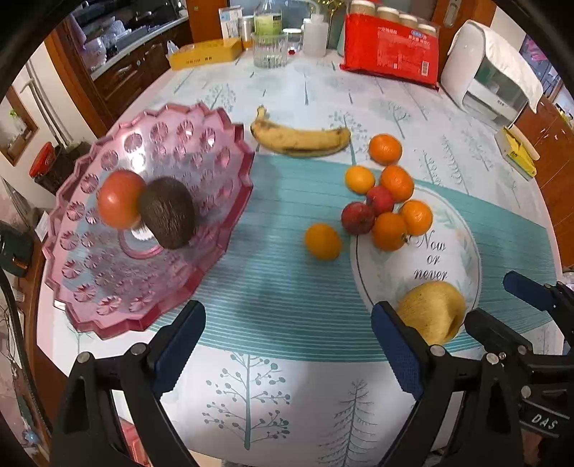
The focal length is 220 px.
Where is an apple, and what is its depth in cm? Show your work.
Position in the image: (357, 216)
Edge pixels: (341, 213), (373, 224)
Span in the image = sqrt((373 - 341)^2 + (224 - 213)^2) = 34 px
Physical span ≈ 3.4 cm
Distance = focal length * physical span / span in the image = 220 * 3.4 / 34 = 22.0 cm
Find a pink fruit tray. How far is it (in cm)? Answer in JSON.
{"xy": [114, 279], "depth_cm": 18.2}
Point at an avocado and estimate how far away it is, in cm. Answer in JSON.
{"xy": [164, 203], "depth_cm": 17.8}
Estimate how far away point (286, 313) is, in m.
0.199
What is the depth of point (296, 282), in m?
0.210
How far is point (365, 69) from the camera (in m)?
0.367
